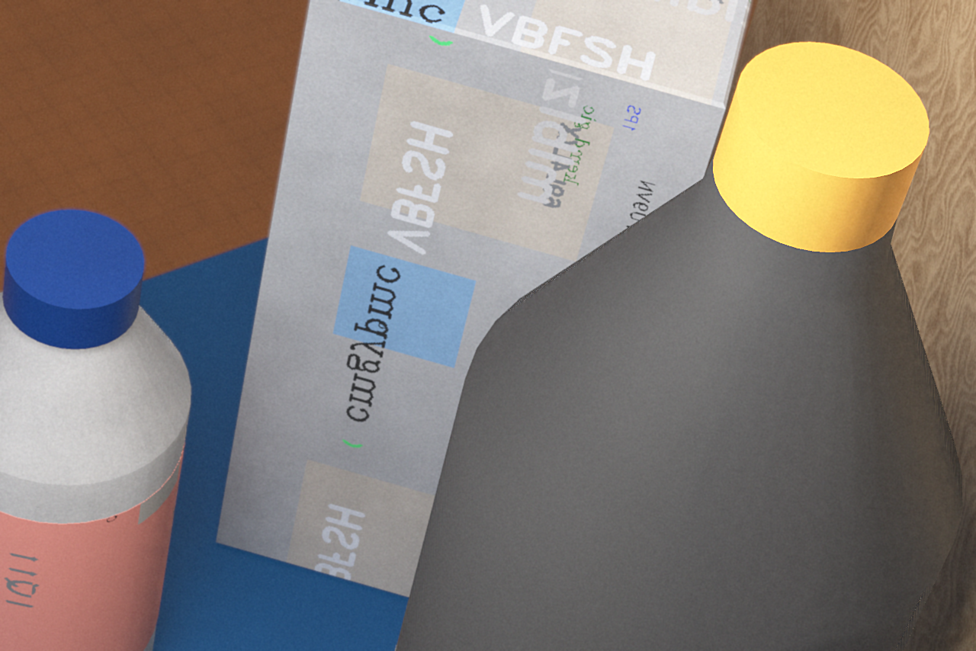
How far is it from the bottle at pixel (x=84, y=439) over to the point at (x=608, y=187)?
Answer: ~12.9 cm
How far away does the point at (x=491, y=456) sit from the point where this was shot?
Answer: ~47.9 cm
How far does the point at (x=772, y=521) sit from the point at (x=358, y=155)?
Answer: ~21.7 cm
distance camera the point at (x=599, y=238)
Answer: ~65.3 cm
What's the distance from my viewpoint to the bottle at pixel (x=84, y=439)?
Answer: ~63.8 cm
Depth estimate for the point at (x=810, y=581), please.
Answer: ~46.5 cm
